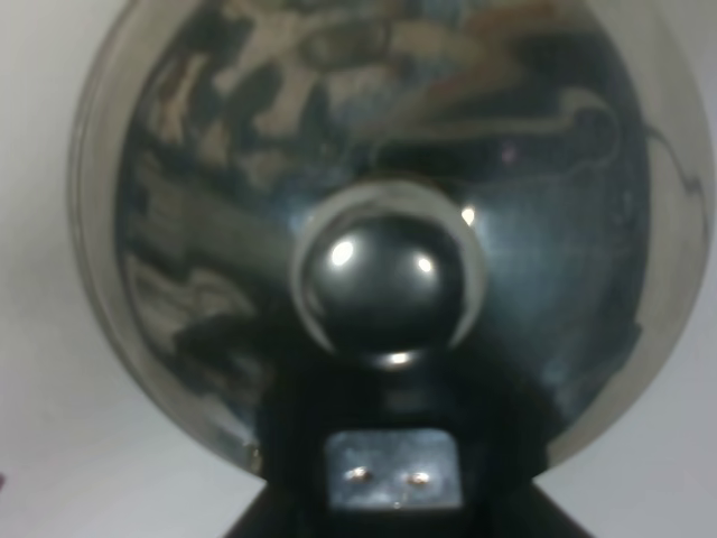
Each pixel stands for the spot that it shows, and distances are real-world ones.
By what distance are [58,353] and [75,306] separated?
0.02 metres

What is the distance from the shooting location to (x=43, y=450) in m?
0.21

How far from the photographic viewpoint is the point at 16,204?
0.16m

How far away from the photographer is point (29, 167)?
0.16 m

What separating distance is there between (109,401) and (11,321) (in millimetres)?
50

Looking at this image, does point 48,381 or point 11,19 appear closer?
point 11,19

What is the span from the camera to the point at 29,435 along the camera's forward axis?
0.20 m

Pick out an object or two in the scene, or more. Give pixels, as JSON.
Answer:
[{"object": "teapot", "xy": [381, 168]}]

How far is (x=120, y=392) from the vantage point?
21.9 cm

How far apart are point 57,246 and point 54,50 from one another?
4.9cm

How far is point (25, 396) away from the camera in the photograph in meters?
0.20

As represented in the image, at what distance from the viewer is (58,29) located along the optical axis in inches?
5.96

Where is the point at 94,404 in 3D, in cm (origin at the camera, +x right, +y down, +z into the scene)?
(-8.3, 4.2, 21.4)

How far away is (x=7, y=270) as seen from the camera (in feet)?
0.56

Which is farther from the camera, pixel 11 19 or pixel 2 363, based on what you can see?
pixel 2 363

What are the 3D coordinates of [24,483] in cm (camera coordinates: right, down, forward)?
(-10.5, 6.6, 21.4)
